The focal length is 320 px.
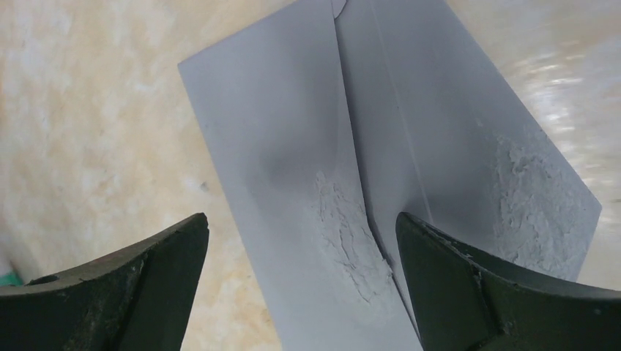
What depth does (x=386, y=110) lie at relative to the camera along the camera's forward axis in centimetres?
14.0

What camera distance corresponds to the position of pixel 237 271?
0.204m

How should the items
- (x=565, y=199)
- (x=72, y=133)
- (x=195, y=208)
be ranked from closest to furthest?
1. (x=565, y=199)
2. (x=195, y=208)
3. (x=72, y=133)

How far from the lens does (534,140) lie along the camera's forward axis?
121 mm

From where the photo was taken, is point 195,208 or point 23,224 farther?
point 23,224

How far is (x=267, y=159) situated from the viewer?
0.172 m

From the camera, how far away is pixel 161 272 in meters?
0.100

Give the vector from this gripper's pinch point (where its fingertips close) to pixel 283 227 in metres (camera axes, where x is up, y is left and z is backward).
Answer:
(-0.008, 0.011, -0.031)

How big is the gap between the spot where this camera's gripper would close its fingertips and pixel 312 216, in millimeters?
22

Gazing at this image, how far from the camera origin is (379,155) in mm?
147

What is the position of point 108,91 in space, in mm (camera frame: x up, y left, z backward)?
(57, 134, -208)

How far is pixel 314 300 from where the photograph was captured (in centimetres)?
18.5

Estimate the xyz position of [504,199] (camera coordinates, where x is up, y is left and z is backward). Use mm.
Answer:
(-9, -80, -130)

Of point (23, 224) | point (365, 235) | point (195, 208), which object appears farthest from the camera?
point (23, 224)

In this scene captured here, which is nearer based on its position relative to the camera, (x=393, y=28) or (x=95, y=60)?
(x=393, y=28)

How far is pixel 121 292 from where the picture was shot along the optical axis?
3.10 inches

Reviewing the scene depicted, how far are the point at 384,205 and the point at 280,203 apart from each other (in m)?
0.058

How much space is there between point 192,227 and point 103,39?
0.154 m

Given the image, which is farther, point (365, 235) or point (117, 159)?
point (117, 159)

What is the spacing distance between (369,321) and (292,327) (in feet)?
0.172

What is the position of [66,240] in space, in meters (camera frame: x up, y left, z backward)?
(-0.056, 0.218, -0.278)

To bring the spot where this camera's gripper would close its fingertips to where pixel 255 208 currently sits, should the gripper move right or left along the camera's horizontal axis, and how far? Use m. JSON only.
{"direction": "left", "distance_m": 0.028}

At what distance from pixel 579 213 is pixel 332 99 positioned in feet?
0.363

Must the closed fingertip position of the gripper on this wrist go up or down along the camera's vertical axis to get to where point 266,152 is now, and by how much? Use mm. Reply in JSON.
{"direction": "up", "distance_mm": 34}

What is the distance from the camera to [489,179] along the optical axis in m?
0.130

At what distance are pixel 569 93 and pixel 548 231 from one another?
54 millimetres

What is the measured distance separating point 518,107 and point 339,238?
99 millimetres
